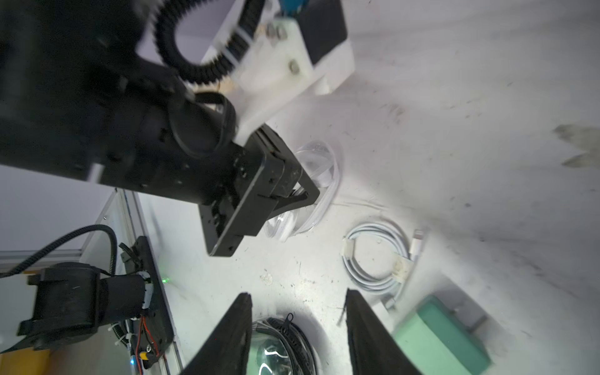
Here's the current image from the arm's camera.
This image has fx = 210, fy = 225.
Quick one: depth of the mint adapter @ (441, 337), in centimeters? approximately 13.6 cm
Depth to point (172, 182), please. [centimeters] approximately 10.8 cm
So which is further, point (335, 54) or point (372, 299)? point (372, 299)
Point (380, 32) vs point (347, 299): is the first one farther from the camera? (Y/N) Y
